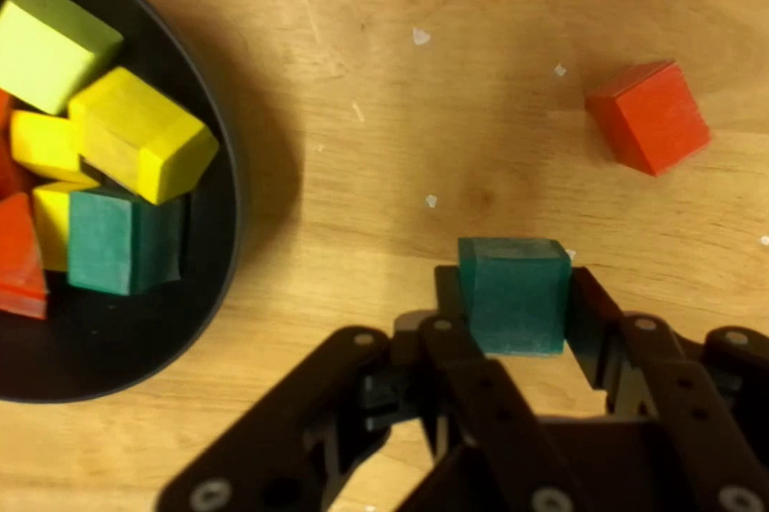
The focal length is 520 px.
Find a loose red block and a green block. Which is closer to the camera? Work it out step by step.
Loose red block: at (653, 123), depth: about 20.0 cm
Green block: at (515, 306), depth: about 15.9 cm
Comparison: 15.9 < 20.0
Closer to the camera: green block
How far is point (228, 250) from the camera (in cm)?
23.3
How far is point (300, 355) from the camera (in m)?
0.274
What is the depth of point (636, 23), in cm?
22.5
